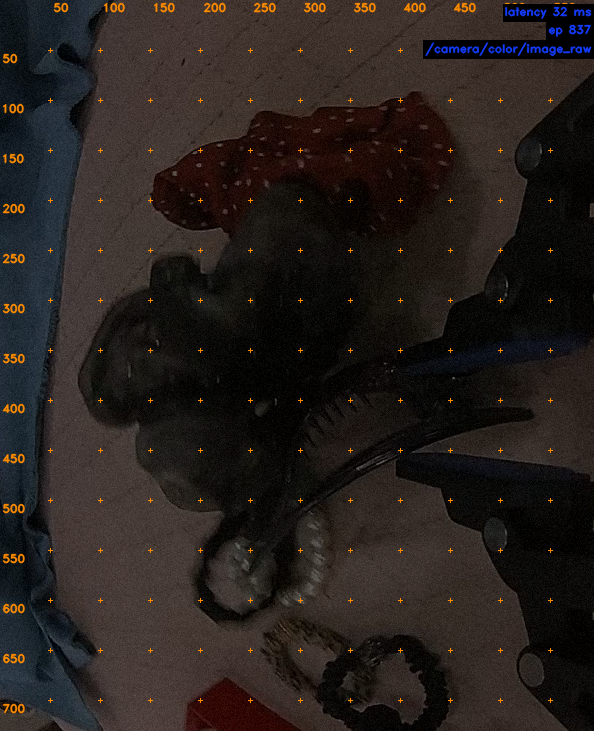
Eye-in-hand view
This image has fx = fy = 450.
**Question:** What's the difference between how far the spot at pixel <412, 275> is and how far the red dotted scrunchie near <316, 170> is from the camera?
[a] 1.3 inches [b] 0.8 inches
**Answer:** a

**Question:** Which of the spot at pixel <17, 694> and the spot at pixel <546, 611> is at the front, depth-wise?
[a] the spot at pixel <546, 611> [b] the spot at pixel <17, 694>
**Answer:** a

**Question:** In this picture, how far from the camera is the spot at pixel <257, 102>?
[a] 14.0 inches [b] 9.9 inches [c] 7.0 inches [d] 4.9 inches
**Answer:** c

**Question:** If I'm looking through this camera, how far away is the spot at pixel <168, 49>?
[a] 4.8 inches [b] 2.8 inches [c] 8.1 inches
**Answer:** c

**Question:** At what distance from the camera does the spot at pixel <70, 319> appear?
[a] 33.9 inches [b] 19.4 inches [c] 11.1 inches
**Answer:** c

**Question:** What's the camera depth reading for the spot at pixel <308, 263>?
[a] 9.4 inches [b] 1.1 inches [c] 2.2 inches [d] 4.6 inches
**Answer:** d

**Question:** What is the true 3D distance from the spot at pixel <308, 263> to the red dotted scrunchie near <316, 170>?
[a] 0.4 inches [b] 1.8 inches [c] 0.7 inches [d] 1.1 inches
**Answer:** d

